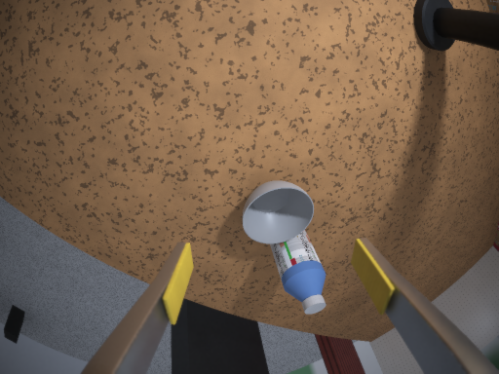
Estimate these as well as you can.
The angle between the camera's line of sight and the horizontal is 55°.
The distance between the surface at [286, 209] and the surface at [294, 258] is 77 mm.
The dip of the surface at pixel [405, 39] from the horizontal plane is 0°.
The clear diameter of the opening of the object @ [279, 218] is 95 mm.
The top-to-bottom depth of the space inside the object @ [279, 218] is 45 mm.
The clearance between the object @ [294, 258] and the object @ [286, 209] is 6 mm.
